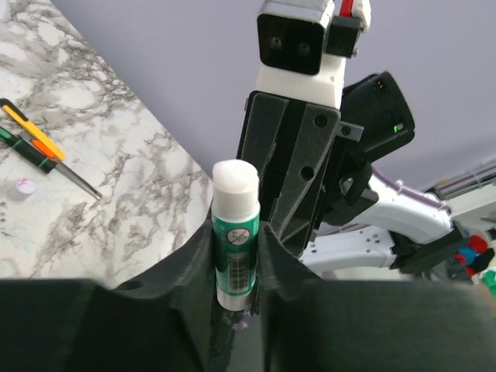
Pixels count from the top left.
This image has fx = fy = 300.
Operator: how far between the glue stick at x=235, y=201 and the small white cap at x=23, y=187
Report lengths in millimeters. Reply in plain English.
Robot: The distance from the glue stick at x=235, y=201 to the small white cap at x=23, y=187 is 351 mm.
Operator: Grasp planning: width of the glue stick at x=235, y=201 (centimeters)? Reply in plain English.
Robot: Width-wise, the glue stick at x=235, y=201 comes in at 1.8 cm.
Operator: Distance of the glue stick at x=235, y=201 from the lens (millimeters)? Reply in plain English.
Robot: Seen from the camera, the glue stick at x=235, y=201 lies at a depth of 114 mm.
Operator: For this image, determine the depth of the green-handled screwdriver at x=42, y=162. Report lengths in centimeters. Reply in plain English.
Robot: The green-handled screwdriver at x=42, y=162 lies at roughly 38.9 cm from the camera.
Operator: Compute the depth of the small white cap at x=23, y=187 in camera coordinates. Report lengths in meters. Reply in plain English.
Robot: Looking through the camera, the small white cap at x=23, y=187 is about 0.350 m away.
